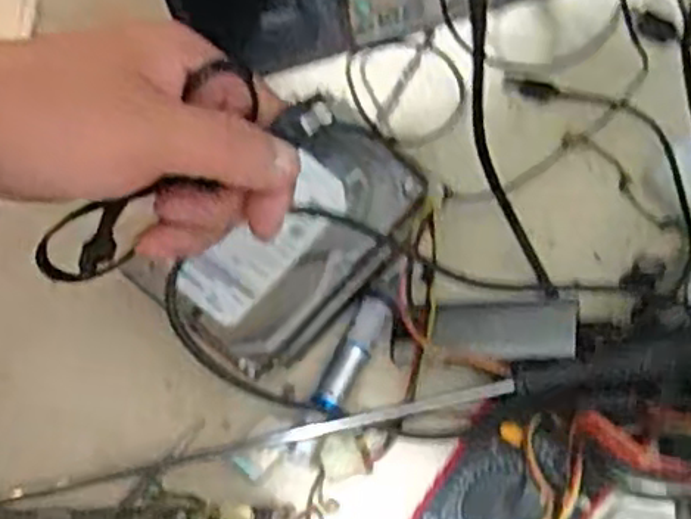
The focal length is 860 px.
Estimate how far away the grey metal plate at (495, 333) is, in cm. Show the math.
Opposite edges: (430, 336), (576, 328)
Physical size ≈ 8.3 cm
Size in the image = √((576 - 430)² + (336 - 328)²) = 146 px
Distance = focal length · physical size / size in the image = 860 · 8.3 / 146 = 48.9 cm
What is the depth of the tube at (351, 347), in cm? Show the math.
Opposite edges: (384, 297), (322, 413)
Physical size ≈ 7.5 cm
Size in the image = √((384 - 322)² + (413 - 297)²) = 132 px
Distance = focal length · physical size / size in the image = 860 · 7.5 / 132 = 48.9 cm
